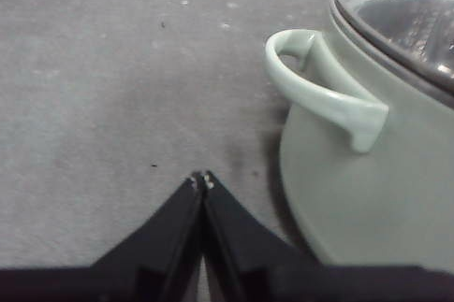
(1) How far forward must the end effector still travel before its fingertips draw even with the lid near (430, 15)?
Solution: approx. 19.0 cm
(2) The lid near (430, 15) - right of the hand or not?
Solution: yes
